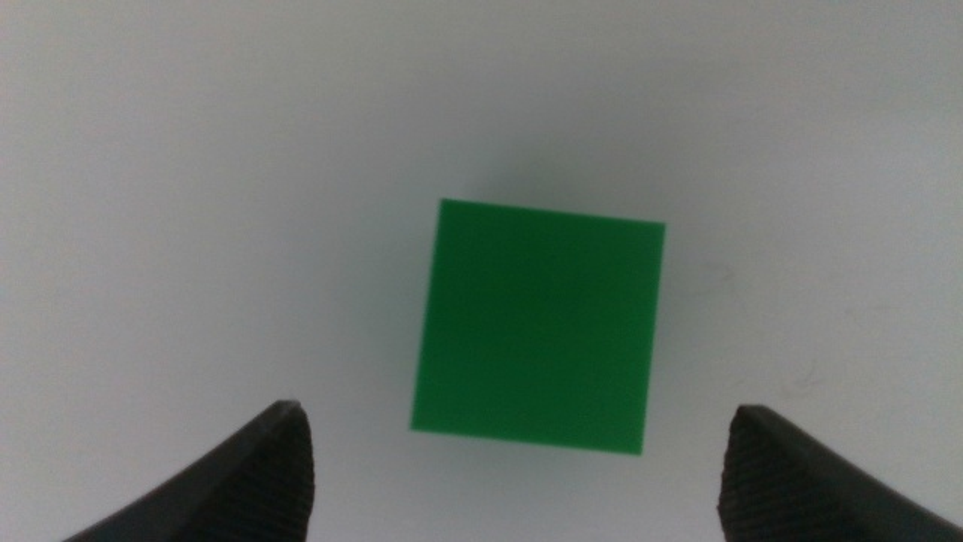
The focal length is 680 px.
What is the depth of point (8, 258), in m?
0.191
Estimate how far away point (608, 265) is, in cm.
14.6
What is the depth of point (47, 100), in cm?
19.2
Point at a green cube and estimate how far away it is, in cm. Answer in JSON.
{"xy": [533, 369], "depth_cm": 14.4}
